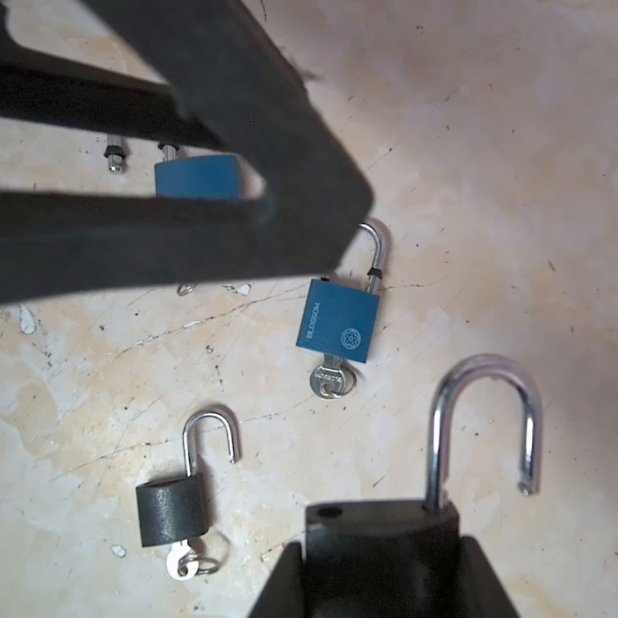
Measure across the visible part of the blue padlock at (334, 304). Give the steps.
Physical size ≈ 3.7 cm
Edge pixels: (307, 298), (377, 314)
Size in pixels = √((377 - 307)² + (314 - 298)²) = 72 px
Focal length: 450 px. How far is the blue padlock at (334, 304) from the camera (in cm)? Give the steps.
Distance = focal length · physical size / size in pixels = 450 · 3.7 / 72 = 23.1 cm
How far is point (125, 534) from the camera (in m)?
0.233
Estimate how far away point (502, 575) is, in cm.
23.2
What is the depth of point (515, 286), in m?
0.245
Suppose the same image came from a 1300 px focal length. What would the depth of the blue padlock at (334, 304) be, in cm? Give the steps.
Distance = focal length · physical size / size in pixels = 1300 · 3.7 / 72 = 66.8 cm
